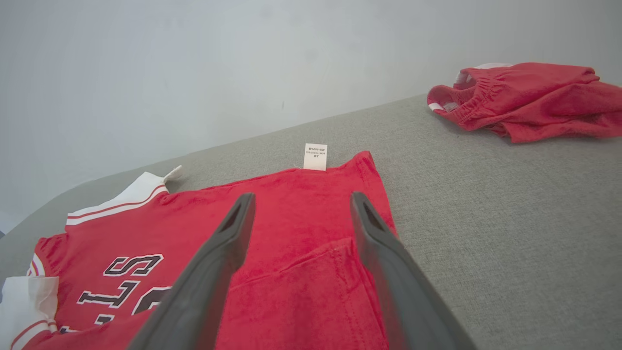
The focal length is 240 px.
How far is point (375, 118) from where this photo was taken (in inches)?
14.57

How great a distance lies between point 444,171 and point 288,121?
1.479ft

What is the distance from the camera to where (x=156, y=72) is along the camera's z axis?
0.548 metres

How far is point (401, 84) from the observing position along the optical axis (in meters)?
0.550

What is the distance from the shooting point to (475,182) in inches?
8.23

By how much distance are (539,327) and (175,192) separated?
378 millimetres

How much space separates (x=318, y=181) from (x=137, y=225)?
21.9 centimetres

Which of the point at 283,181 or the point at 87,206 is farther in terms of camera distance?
the point at 87,206

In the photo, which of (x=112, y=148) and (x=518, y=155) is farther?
(x=112, y=148)

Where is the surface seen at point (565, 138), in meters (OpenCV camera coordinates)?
(0.252, -0.054, 0.223)

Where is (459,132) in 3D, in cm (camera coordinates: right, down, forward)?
(17.4, -7.0, 27.4)

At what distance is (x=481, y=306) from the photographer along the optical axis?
0.139 meters

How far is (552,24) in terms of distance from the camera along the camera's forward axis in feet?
1.519

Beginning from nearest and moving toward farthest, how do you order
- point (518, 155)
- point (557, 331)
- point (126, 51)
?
point (557, 331) < point (518, 155) < point (126, 51)

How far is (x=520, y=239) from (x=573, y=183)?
0.079 m

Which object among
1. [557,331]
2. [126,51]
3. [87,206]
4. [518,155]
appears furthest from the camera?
[126,51]

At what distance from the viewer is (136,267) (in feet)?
0.756

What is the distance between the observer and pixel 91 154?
66.7 cm

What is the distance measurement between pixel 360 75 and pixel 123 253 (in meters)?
0.544

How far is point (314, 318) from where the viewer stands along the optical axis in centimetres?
15.1

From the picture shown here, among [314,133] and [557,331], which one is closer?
[557,331]

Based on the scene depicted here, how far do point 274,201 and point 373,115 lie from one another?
232 mm

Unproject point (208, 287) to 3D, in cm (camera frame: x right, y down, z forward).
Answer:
(-2.8, 2.6, 6.6)
